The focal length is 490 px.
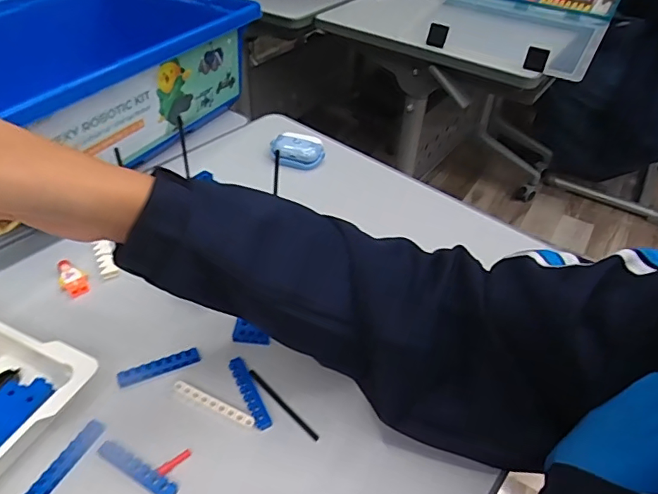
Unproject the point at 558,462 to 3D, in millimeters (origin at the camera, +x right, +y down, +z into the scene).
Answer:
(133, 125, 283)

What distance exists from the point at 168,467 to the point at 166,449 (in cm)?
1.2

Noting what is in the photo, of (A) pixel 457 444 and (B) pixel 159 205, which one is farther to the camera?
(A) pixel 457 444

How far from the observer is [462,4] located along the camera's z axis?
1145 millimetres

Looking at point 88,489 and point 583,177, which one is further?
point 583,177

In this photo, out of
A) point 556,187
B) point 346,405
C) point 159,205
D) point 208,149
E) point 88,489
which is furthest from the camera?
point 556,187

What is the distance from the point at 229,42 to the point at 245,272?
461 millimetres

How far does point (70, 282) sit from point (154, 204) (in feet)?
0.773

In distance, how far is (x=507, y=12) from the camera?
1.109 metres

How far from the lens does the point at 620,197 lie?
170.0 centimetres

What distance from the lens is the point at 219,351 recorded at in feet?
1.359

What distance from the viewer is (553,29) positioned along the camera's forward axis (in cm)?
107.8

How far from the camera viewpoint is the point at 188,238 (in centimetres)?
27.7

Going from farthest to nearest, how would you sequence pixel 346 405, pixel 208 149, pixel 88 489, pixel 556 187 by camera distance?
pixel 556 187, pixel 208 149, pixel 346 405, pixel 88 489

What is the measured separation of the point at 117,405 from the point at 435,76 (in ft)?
2.849

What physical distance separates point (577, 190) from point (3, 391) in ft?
5.885

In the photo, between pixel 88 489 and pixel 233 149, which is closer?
pixel 88 489

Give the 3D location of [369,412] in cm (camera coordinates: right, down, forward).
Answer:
(3.1, 12.9, 37.9)

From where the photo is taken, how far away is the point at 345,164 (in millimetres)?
632

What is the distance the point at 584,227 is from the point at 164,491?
159.8cm

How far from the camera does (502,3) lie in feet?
3.674

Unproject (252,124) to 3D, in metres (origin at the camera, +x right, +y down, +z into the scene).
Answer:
(-0.108, -0.173, 0.690)

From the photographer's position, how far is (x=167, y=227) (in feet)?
0.898
